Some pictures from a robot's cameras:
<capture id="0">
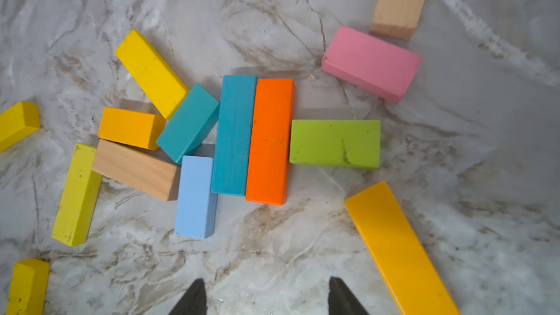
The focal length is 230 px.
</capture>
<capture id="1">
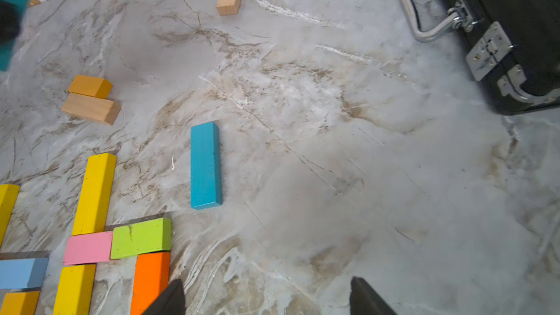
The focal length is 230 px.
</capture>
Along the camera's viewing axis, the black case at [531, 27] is 7 inches out.
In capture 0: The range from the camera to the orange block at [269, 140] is 7 inches.
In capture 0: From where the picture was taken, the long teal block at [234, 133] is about 7 inches away.
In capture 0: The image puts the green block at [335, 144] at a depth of 6 inches.
